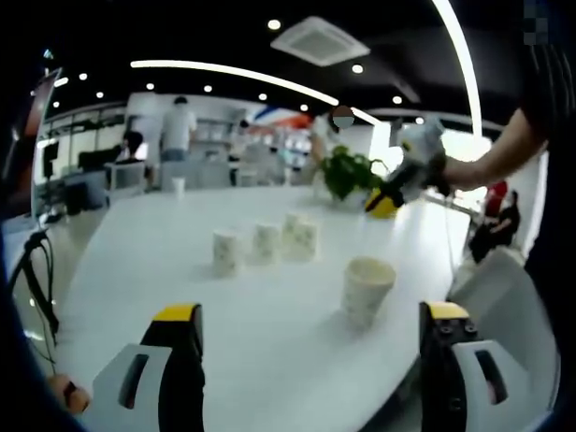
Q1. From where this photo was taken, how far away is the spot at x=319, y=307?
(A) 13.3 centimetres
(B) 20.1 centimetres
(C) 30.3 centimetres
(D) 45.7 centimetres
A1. C

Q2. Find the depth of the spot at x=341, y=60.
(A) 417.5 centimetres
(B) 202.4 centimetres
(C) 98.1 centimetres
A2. B

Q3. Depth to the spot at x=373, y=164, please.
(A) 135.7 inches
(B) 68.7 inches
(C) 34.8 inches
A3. C

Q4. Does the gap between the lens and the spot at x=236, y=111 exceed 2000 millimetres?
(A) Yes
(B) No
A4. A

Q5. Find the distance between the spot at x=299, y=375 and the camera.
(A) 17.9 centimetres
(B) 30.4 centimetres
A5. A

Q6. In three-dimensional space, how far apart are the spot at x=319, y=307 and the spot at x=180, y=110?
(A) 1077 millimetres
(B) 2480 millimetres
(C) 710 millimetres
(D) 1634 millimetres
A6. B

